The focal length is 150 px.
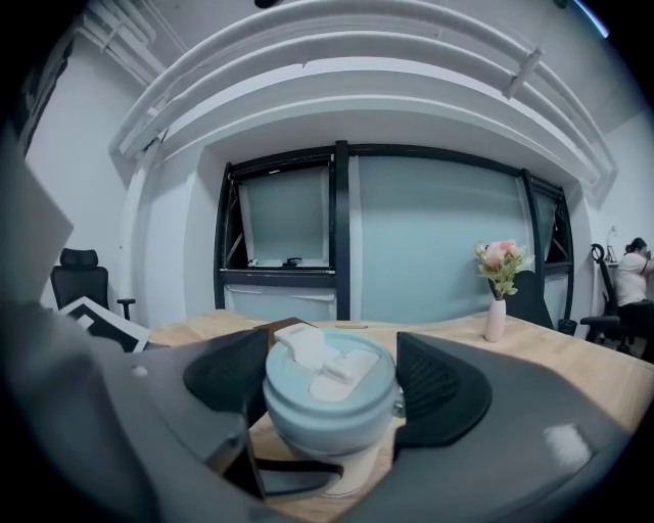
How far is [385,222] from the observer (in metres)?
0.963

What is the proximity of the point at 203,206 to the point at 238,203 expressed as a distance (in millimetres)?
317

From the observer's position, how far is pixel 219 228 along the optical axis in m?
1.021

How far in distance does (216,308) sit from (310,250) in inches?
34.59

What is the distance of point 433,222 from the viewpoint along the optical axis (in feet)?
3.004

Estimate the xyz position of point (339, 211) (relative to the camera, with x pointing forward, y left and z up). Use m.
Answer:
(0.882, -0.058, 0.276)

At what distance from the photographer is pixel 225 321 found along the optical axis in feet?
1.826

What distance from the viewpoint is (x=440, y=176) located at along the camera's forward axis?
90.9cm

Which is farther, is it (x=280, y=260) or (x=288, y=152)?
(x=280, y=260)

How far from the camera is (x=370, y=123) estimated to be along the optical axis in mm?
730

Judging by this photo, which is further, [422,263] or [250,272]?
[250,272]

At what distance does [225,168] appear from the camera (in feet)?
3.370

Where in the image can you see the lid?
(332,393)

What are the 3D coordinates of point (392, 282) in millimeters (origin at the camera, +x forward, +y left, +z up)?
(948, -407, -153)

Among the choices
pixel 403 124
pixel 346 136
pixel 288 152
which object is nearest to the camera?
pixel 403 124

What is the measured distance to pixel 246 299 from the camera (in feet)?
3.511

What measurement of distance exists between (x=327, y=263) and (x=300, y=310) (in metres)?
0.421

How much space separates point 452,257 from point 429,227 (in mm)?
264
